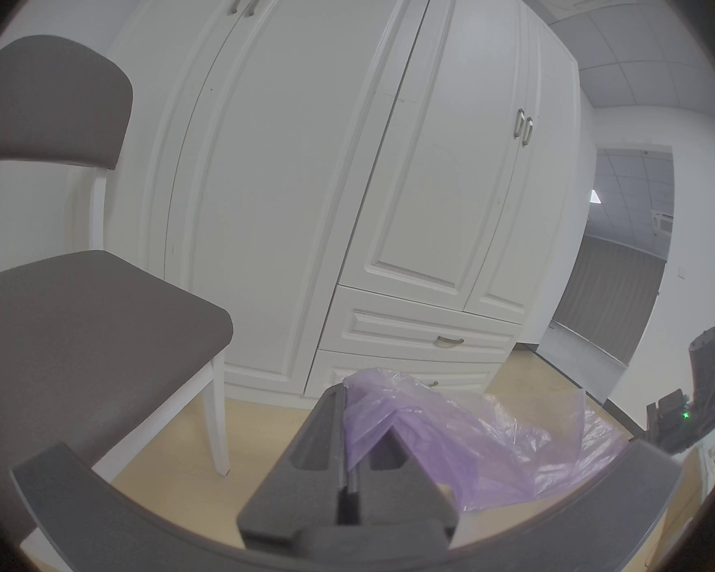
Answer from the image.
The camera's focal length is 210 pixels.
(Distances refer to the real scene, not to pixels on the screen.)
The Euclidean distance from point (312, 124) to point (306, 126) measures 1.4cm.
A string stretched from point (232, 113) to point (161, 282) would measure 34.4cm.
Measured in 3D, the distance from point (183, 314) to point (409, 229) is 45.4cm.
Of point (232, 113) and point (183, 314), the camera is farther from point (232, 113).
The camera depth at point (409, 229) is 47.4cm.
